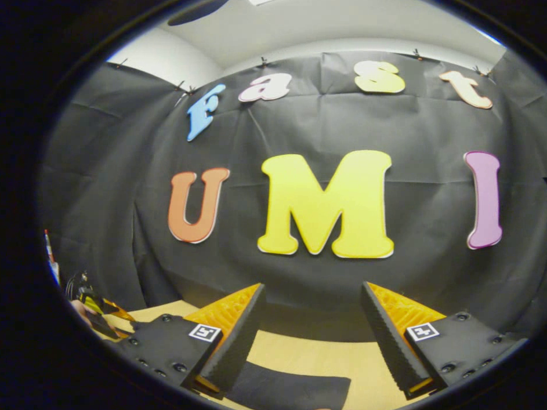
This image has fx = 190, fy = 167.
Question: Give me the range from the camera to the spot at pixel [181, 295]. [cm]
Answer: Looks like 68.8cm.

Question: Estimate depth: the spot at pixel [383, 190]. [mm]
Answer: That's 407mm.

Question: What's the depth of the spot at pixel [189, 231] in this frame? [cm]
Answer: Close to 66.0cm.

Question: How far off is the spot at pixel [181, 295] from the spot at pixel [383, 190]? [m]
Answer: I'd say 0.919m.

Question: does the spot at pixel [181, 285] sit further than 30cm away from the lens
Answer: yes

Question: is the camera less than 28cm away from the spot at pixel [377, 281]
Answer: no

